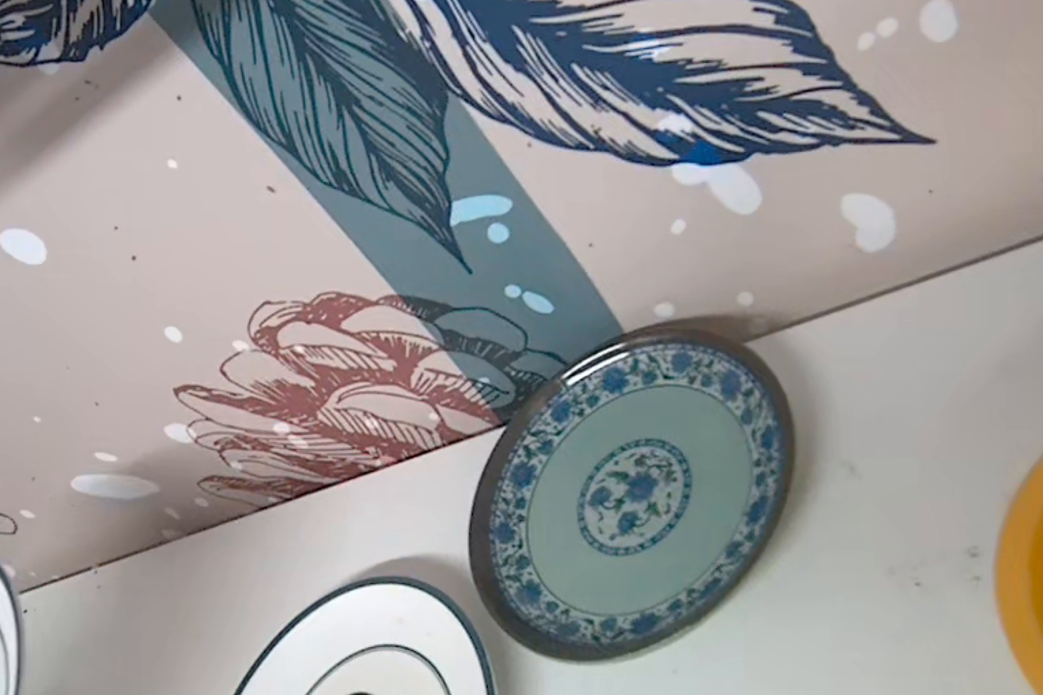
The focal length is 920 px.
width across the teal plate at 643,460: 0.149 m.
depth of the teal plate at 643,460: 0.408 m.
